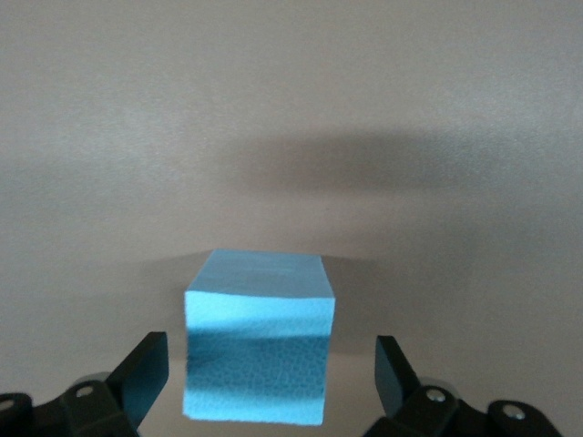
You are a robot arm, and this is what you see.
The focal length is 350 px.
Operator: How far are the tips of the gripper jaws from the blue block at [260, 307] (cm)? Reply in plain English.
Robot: The gap is 4.4cm.
